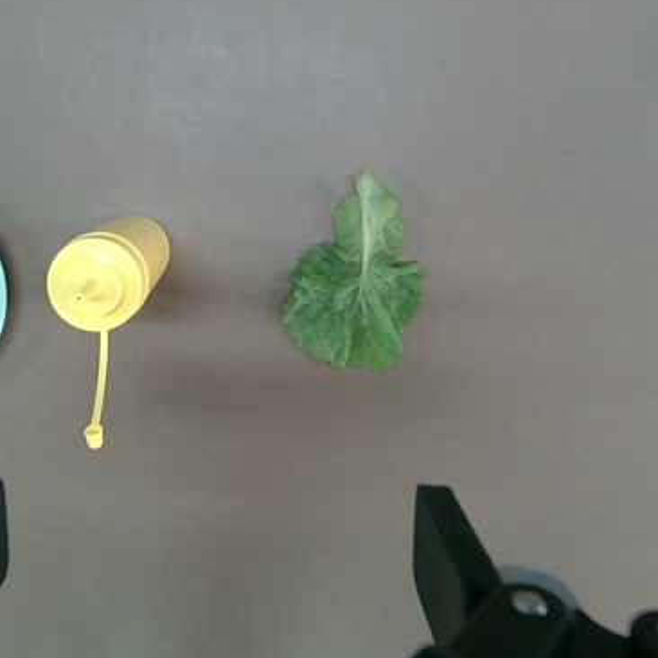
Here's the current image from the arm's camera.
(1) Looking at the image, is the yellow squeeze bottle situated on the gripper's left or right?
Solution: Hmm, left.
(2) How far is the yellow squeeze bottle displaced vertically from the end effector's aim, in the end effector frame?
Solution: You need 0.012 m up.
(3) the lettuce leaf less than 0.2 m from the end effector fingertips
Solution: no
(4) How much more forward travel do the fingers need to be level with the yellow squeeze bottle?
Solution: 0.276 m in the pointing direction.
